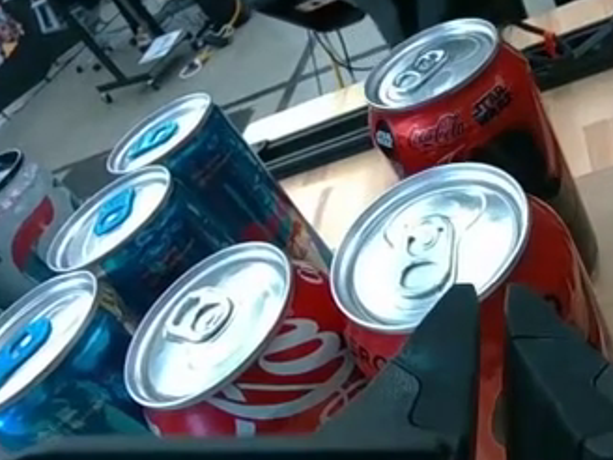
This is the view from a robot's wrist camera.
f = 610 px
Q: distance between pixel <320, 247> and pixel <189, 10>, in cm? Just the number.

477.0

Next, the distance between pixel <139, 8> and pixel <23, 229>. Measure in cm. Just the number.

471.4

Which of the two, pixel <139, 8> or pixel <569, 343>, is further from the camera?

pixel <139, 8>

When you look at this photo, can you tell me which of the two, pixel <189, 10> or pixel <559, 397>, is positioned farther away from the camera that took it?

pixel <189, 10>

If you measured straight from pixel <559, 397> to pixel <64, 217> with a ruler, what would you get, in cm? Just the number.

24.2

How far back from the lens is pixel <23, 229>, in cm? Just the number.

25.7

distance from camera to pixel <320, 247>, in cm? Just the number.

30.7

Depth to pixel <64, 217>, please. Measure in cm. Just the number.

26.9

